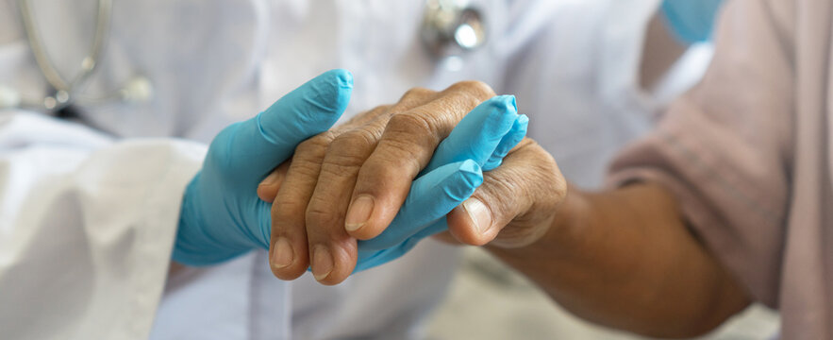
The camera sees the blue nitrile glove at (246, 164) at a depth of 49.3 cm.
